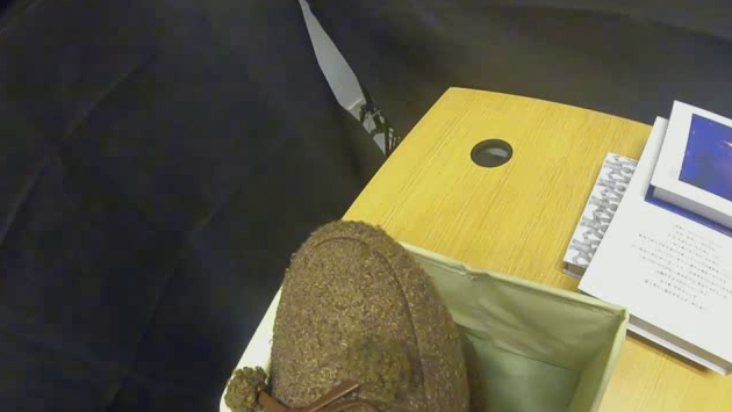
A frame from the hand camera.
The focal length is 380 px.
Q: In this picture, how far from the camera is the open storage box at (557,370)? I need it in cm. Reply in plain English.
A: Estimated at 28.2 centimeters.
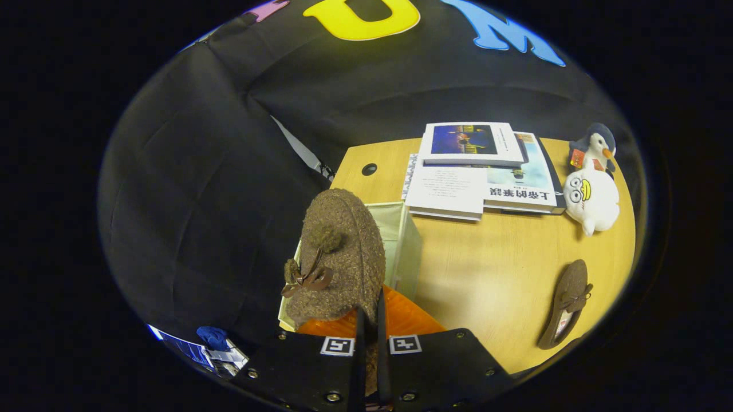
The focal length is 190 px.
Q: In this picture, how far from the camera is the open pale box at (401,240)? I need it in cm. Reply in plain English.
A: Estimated at 26.4 centimeters.
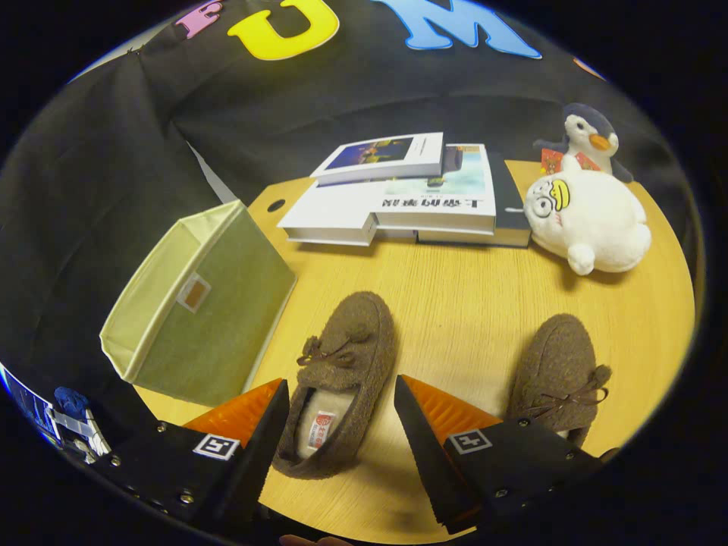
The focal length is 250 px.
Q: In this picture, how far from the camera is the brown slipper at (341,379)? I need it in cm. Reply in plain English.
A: Estimated at 21.7 centimeters.
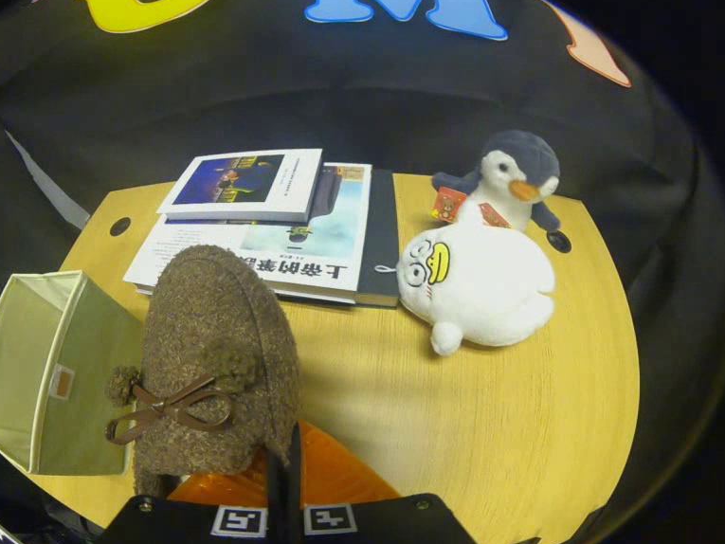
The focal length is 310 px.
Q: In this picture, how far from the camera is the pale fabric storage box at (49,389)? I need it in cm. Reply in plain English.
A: Estimated at 16.7 centimeters.
